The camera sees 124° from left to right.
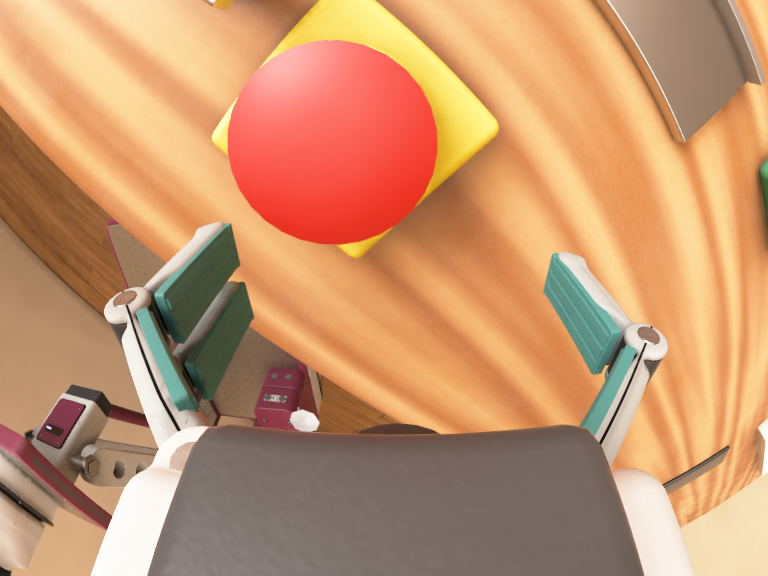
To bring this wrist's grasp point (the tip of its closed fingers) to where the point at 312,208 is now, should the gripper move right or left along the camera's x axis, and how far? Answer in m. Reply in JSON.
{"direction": "left", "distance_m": 0.024}

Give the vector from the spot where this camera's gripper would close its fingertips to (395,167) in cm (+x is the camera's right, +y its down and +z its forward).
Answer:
(-0.1, -2.5, -4.3)

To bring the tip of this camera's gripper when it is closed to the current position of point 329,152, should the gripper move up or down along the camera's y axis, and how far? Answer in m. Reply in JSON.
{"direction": "up", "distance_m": 0.029}

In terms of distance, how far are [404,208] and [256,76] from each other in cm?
5.6

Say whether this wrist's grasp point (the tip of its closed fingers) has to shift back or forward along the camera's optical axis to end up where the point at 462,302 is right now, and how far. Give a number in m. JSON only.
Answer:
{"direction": "forward", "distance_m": 0.072}

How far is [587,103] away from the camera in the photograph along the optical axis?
13.8cm

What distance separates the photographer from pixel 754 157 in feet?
0.44

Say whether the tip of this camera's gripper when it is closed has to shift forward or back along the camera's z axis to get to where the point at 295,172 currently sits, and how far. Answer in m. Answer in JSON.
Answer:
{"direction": "back", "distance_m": 0.043}

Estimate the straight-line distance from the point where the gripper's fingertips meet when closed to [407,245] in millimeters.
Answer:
56

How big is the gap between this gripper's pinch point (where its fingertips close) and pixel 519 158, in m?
0.09

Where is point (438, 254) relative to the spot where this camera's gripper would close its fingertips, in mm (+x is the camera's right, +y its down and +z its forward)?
(25, -12, 55)

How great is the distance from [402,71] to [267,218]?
57mm

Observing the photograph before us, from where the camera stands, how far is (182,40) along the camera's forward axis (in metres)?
0.12

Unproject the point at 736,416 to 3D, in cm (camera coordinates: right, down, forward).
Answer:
(50.9, 18.5, 30.6)

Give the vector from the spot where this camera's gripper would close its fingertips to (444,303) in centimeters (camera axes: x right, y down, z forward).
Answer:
(3.1, 1.5, 7.3)

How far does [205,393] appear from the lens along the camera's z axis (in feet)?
0.34

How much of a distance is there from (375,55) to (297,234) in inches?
2.22

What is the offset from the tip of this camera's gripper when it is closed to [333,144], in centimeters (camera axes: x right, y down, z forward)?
(-1.7, -3.0, -4.8)

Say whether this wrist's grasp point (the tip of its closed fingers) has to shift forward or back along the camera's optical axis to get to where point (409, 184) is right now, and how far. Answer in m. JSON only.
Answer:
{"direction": "back", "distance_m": 0.039}

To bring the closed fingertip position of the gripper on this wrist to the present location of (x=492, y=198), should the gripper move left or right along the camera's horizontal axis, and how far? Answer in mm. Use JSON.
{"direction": "right", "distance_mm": 50}
